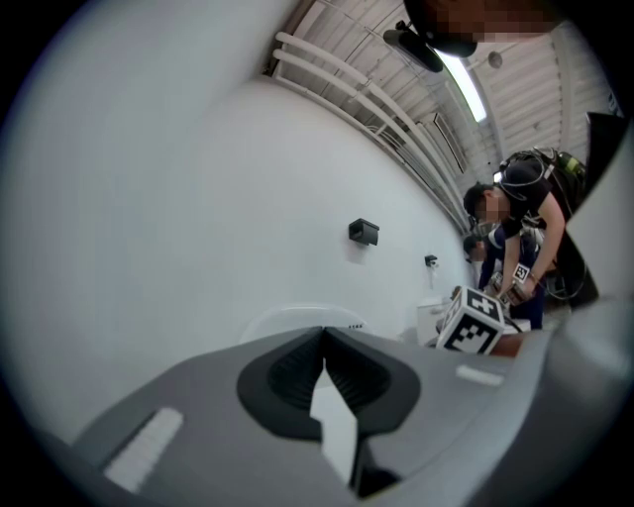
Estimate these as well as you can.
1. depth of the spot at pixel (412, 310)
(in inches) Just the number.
42.7
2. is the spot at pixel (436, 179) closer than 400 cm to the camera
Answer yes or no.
Yes
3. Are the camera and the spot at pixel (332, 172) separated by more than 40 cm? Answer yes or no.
Yes
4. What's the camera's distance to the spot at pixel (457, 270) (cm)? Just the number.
217.9
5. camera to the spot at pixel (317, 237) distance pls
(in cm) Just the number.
75.4
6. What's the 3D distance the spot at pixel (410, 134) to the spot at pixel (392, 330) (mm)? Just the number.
2330
